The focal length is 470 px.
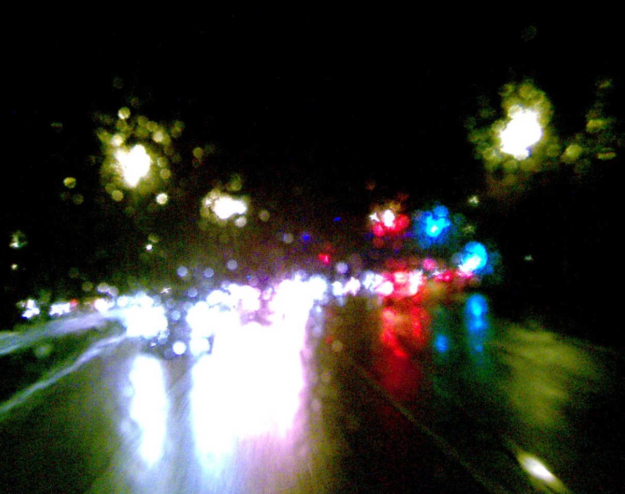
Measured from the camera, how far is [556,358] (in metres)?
9.20

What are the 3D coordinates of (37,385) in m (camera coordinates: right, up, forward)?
(-4.44, -2.22, 7.07)

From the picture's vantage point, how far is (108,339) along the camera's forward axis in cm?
1282

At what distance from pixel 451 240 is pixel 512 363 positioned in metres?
32.8

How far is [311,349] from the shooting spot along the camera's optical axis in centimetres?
1076

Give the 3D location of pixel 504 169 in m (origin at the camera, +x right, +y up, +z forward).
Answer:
(13.45, 5.41, 35.67)

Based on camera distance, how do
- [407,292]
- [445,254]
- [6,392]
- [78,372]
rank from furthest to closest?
[445,254], [407,292], [78,372], [6,392]

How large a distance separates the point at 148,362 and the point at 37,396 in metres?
3.27

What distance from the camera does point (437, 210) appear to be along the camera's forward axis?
40.6m

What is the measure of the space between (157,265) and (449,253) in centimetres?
5099

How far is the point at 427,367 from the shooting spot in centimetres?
843

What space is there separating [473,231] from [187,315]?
33055 millimetres

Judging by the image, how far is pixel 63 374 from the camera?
26.7ft

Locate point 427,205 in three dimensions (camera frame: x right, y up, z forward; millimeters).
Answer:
(9453, 3368, 40807)

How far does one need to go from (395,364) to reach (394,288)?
16.7m

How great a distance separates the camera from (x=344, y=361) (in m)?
9.20

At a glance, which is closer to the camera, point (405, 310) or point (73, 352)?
point (73, 352)

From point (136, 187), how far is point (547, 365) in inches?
906

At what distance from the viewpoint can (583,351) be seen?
986 cm

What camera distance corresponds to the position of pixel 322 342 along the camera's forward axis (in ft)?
38.8

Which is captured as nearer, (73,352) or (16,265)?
(73,352)

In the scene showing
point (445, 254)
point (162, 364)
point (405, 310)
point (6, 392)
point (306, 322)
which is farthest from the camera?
point (445, 254)

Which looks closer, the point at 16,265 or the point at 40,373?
the point at 40,373
